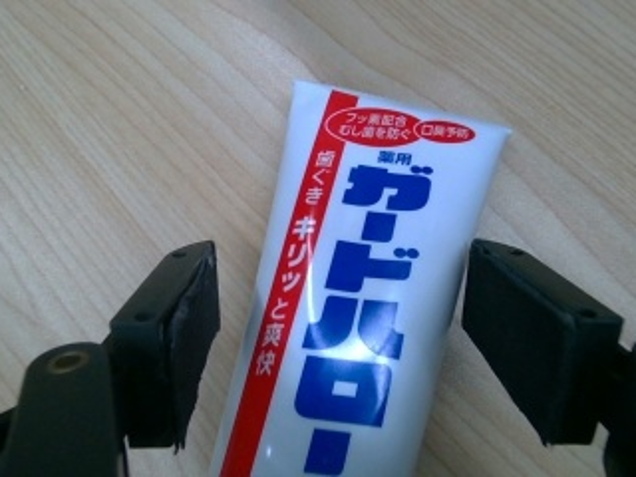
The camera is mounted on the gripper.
pixel <90, 245> further from lens than pixel <146, 295>
(yes/no)
yes
How far away from the viewer does pixel <92, 279> sit, in centimeters? Digits only.
11.9
In this picture, how far from the camera is pixel <211, 181>, in centimeters? Digits only.
12.6
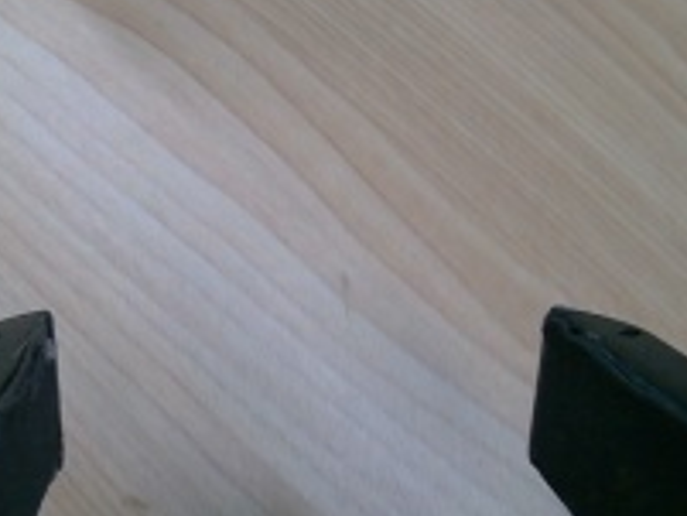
pixel <528, 32> further from lens than pixel <271, 302>
(yes/no)
yes
How far away from the viewer does pixel <107, 316> sit, in centimeters? Digits only.
13.9
In this picture, how far from the camera is pixel <63, 35>, in centimeters? Digits only.
16.4
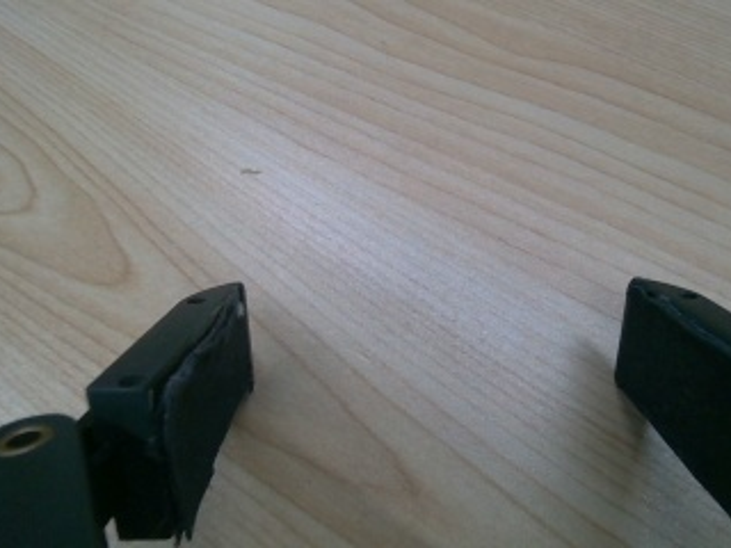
pixel <343, 199> further from lens than pixel <380, 476>
(yes/no)
yes
How far away from the viewer does pixel <76, 190> sit, in centimeters? Digits only.
13.3
In this picture, how far from the camera is pixel <19, 514>, in centimeters? Digits only.
4.8
